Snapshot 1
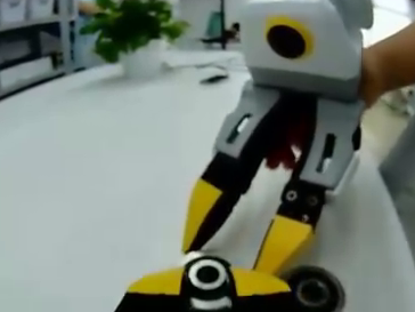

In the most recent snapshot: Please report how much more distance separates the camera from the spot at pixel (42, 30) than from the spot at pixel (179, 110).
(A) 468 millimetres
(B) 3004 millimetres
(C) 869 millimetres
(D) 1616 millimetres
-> (D)
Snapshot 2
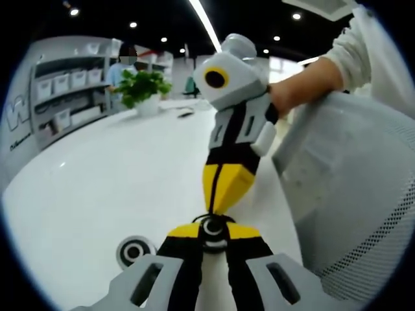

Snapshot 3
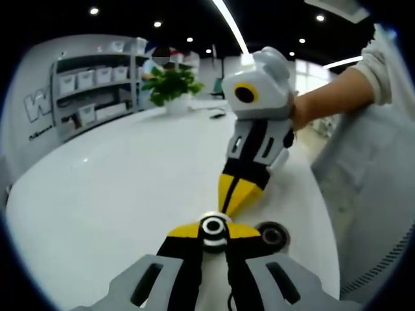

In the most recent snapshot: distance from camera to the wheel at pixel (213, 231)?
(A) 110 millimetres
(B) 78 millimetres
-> (A)
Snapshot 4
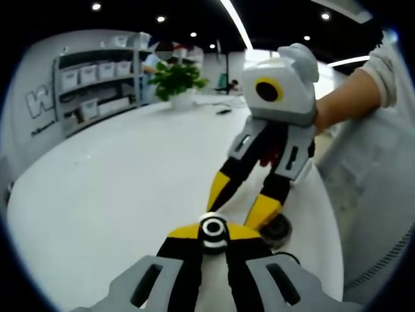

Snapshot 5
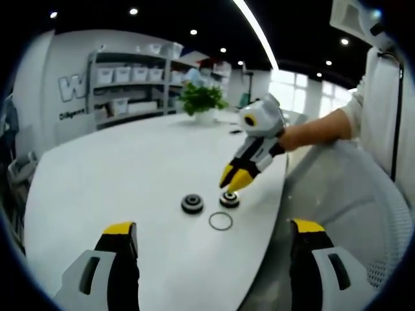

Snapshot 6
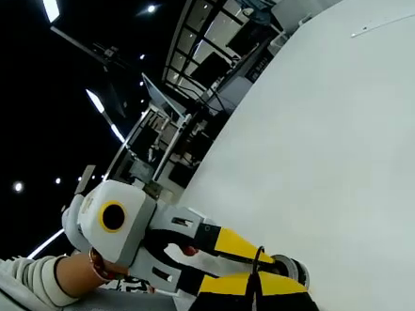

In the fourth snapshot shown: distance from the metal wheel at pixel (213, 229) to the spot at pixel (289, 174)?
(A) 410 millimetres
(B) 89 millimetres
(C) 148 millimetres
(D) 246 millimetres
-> (B)
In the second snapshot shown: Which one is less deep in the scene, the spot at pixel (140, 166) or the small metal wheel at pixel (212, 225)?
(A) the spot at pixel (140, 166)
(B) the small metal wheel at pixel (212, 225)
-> (B)
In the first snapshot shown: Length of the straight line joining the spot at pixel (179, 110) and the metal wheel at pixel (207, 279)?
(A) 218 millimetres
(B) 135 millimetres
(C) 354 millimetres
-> (C)
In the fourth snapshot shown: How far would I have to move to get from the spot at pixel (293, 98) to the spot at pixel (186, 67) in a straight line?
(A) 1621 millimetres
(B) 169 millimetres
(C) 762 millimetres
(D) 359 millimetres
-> (C)
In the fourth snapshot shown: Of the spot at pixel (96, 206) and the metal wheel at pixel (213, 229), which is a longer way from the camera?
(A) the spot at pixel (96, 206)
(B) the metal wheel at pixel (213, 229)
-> (A)
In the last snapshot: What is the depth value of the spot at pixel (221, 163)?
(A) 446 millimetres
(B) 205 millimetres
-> (A)
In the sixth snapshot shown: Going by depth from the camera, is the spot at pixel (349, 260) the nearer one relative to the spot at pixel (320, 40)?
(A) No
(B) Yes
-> (B)
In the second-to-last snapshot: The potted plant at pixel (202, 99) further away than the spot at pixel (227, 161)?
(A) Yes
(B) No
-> (A)
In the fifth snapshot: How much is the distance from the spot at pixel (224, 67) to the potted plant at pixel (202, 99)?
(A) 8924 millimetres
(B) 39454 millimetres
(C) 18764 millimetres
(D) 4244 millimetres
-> (D)
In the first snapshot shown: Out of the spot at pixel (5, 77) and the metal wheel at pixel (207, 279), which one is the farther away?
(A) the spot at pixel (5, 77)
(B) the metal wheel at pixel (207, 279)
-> (A)
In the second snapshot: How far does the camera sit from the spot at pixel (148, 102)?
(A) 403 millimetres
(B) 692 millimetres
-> (B)
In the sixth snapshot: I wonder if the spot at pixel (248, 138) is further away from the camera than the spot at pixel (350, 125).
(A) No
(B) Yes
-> (B)
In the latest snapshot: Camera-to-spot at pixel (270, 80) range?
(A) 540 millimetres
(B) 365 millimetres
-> (A)
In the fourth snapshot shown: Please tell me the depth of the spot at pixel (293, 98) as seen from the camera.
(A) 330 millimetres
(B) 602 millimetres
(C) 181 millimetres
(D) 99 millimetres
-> (D)
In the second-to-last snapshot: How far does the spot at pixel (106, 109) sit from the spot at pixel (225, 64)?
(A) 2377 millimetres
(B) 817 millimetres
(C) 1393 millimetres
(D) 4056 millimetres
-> (D)
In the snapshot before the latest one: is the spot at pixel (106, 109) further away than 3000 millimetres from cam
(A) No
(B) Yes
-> (A)
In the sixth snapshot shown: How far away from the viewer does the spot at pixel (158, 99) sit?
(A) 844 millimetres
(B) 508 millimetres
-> (A)
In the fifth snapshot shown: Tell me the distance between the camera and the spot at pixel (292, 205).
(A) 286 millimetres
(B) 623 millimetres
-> (A)
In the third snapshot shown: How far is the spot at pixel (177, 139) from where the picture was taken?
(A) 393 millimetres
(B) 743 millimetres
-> (A)
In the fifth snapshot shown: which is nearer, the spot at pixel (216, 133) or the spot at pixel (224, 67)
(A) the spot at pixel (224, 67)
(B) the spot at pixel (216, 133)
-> (B)
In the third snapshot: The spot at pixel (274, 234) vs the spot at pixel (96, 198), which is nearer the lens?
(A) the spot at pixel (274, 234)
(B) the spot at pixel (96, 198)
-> (A)
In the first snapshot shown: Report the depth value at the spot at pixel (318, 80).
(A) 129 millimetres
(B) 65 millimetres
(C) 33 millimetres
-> (A)
